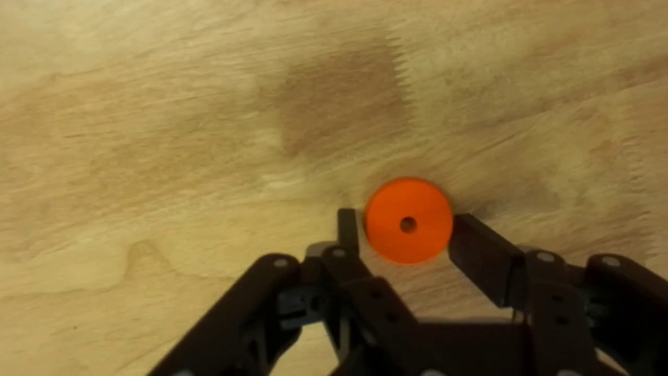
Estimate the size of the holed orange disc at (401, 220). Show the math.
Actual size ≈ 3.6 cm
Edges: (365, 220), (452, 220)
Size in pixels = 452 - 365 = 87 px
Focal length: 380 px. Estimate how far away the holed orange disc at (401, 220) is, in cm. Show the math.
Depth = focal length · actual size / size in pixels = 380 · 3.6 / 87 = 15.7 cm
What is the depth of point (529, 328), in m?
0.084
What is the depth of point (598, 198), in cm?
16.0
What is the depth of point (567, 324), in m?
0.086
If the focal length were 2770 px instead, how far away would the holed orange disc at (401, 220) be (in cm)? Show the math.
Depth = focal length · actual size / size in pixels = 2770 · 3.6 / 87 = 114.6 cm
